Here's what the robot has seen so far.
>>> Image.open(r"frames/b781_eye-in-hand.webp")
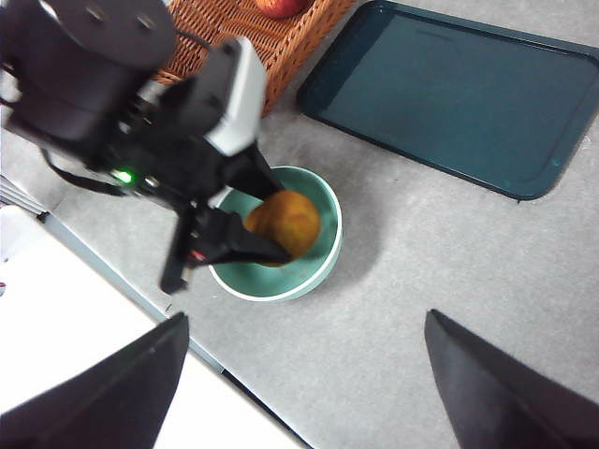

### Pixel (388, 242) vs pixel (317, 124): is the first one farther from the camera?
no

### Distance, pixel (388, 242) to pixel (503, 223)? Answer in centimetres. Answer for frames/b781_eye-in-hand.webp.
9.3 cm

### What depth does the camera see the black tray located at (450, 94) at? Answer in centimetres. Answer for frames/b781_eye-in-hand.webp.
40.7 cm

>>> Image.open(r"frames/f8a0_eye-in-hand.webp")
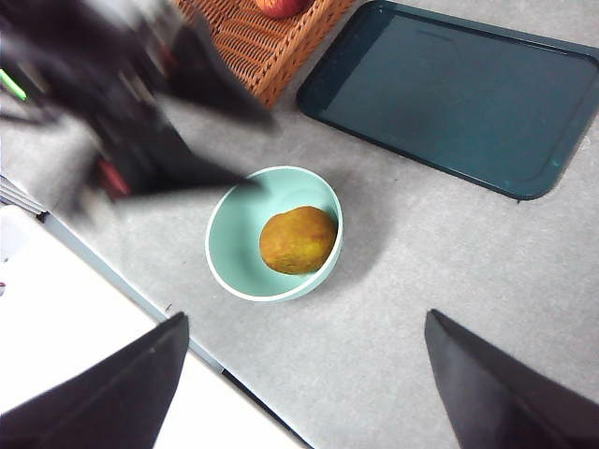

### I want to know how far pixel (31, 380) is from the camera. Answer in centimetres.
42.1 cm

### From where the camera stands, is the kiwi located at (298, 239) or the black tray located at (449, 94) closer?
the kiwi

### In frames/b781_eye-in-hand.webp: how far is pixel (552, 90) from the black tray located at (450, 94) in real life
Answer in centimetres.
8.6 cm

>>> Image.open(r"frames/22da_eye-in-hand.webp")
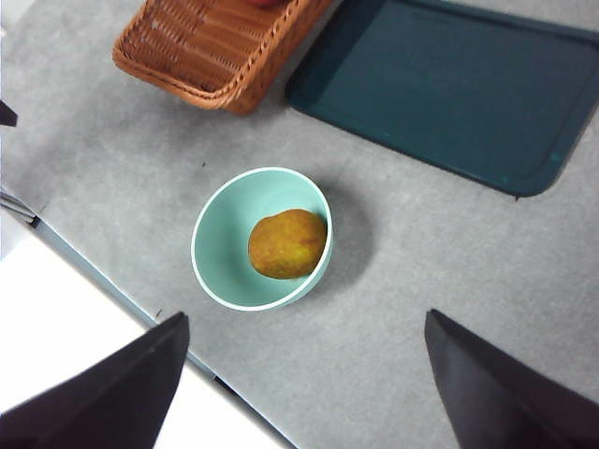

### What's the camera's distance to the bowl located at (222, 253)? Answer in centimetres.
37.3 cm

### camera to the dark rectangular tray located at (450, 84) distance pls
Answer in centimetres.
38.4 cm

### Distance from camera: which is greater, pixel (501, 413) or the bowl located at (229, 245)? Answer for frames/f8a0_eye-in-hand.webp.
the bowl located at (229, 245)

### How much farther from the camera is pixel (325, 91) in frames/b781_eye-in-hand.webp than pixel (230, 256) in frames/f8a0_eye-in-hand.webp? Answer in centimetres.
7.8 cm

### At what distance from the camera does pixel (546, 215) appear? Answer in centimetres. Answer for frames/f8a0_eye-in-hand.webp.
34.0 cm

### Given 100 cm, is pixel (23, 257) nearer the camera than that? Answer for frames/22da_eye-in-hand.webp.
yes

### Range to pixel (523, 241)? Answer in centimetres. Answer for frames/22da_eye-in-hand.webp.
32.1 cm

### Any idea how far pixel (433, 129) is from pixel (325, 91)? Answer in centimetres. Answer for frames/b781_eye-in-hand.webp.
12.8 cm

